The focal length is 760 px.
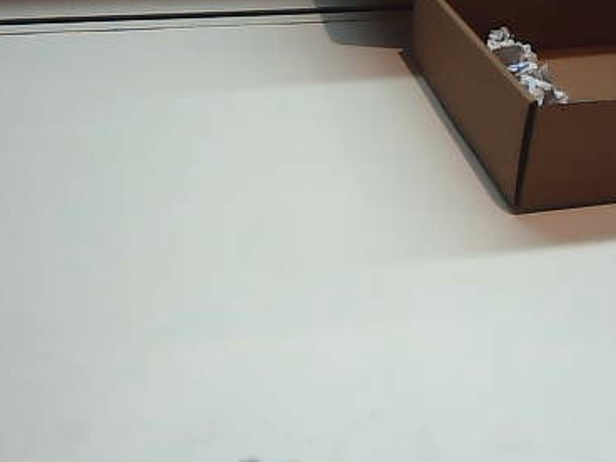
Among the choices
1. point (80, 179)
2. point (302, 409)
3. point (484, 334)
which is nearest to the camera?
point (302, 409)

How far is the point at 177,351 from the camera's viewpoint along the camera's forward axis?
1.023 feet

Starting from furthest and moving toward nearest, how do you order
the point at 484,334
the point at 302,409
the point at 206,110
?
1. the point at 206,110
2. the point at 484,334
3. the point at 302,409

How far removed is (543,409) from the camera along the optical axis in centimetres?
28.2

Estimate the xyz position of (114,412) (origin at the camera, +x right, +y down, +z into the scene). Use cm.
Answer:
(-7.1, 6.7, 28.8)

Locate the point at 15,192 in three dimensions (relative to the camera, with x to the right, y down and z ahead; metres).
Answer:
(-0.152, -0.020, 0.405)

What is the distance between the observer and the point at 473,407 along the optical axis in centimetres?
28.4

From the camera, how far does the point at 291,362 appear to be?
1.000ft

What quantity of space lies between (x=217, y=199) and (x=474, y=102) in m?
0.151

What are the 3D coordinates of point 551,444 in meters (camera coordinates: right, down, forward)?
(0.086, 0.076, 0.270)

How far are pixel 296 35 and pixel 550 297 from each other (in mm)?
314

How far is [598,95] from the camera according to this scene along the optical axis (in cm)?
47.8

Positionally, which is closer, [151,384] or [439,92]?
[151,384]

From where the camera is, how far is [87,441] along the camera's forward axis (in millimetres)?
279

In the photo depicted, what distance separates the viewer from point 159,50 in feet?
1.785

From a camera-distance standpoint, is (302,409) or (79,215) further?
(79,215)

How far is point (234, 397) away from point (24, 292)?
11.5 centimetres

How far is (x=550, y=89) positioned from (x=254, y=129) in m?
0.172

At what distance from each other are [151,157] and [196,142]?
0.092 ft

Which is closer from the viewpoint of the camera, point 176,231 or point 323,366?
point 323,366

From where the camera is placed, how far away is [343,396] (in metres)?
0.291

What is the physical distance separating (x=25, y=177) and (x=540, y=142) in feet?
0.884

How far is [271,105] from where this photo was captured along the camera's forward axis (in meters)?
0.476
